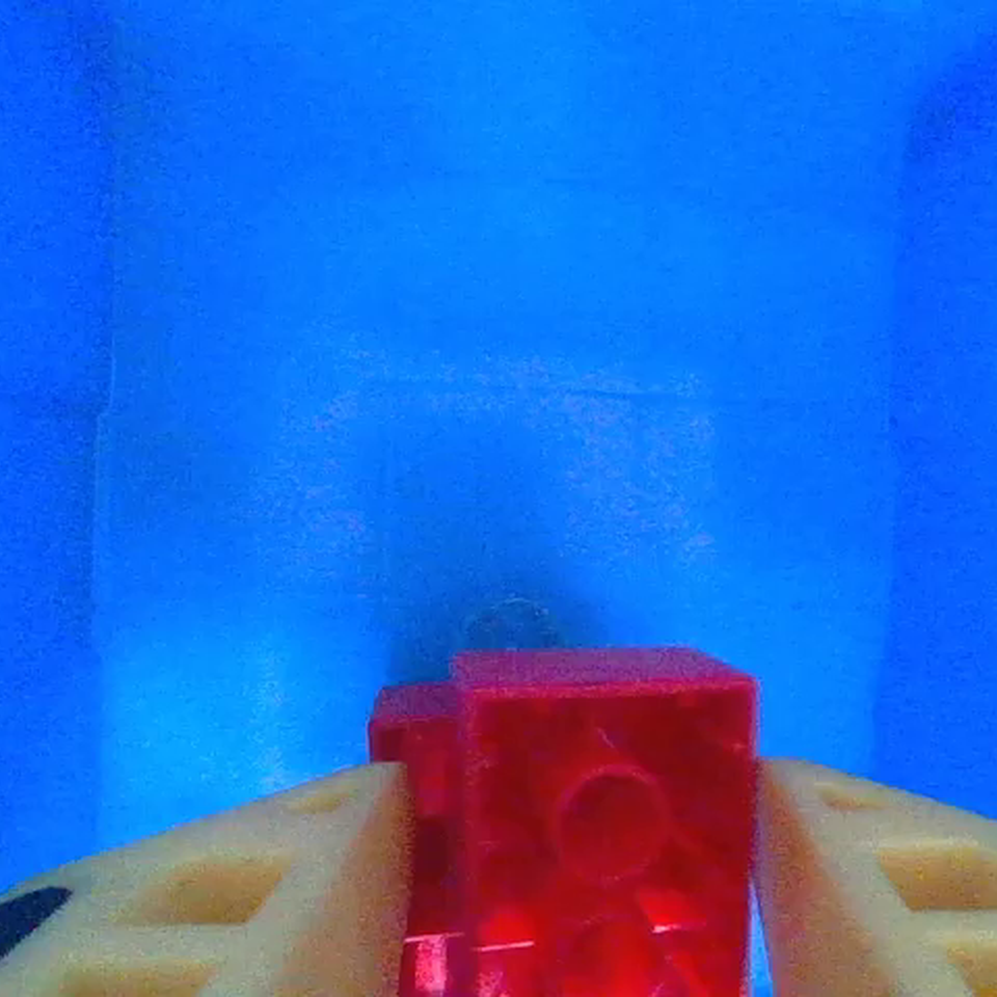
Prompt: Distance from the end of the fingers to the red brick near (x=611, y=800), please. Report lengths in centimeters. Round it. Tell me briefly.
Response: The distance separating the red brick near (x=611, y=800) from the fingertips is 1 centimeter.

